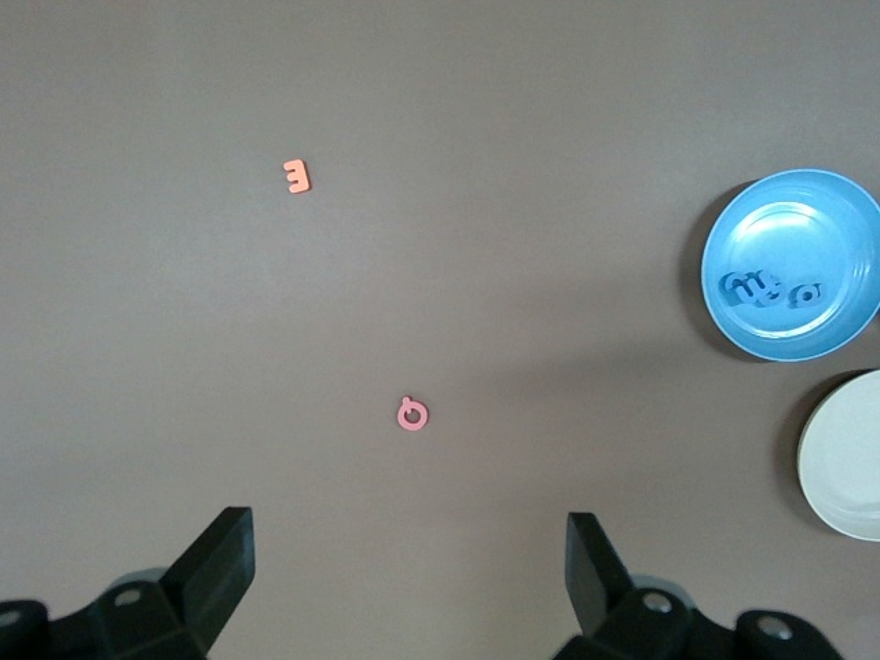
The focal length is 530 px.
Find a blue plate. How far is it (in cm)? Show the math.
Position in the image: (792, 248)
Opposite edges: (790, 171), (790, 360)
Span in the image = 360 - 171 = 189 px
Actual span ~ 19.7 cm
Distance from the camera = focal length * actual span / span in the image = 530 * 19.7 / 189 = 55.2 cm
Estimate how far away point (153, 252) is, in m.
0.570
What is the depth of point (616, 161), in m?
0.555
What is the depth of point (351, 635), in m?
0.636
